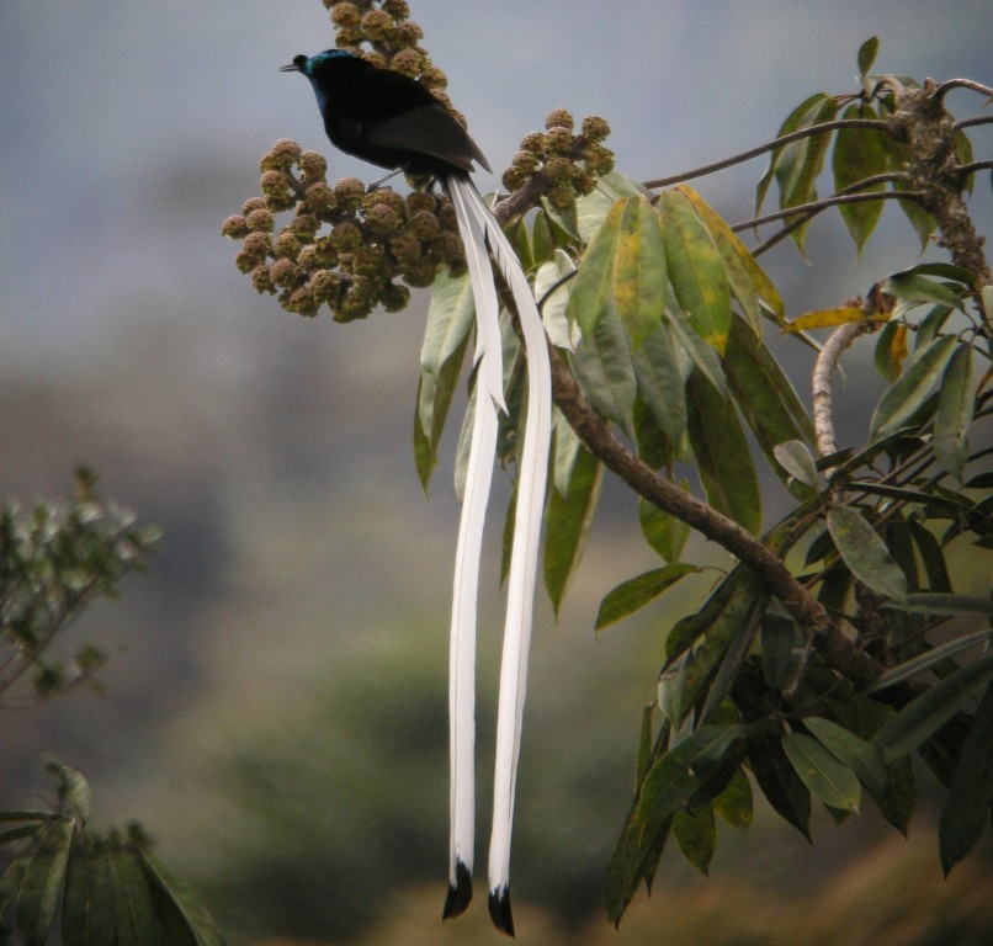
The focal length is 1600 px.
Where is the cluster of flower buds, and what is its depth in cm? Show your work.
Location: (340, 239)
Edges: (227, 219), (463, 261)
Apparent size = √((463 - 227)² + (261 - 219)²) = 240 px
Actual size ≈ 26.7 cm
Depth = focal length · actual size / apparent size = 1600 · 26.7 / 240 = 178.0 cm
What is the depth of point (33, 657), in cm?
252.1
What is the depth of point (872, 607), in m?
2.130
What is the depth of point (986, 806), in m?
1.789
